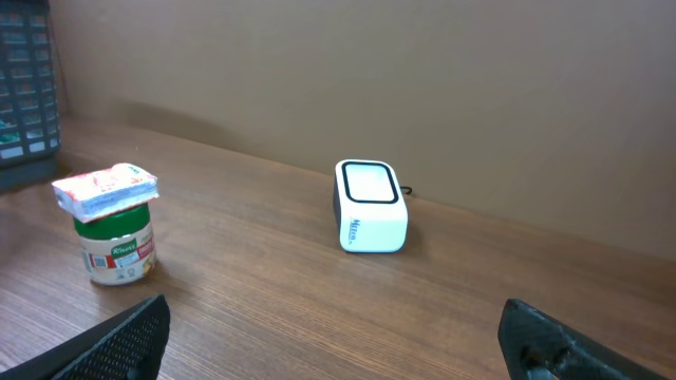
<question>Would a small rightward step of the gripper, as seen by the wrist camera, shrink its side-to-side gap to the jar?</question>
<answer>no</answer>
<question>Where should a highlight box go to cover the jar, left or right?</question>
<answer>left</answer>
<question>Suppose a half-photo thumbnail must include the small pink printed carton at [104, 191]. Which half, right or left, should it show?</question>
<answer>left</answer>
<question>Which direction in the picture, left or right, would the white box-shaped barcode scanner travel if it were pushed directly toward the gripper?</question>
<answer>left</answer>
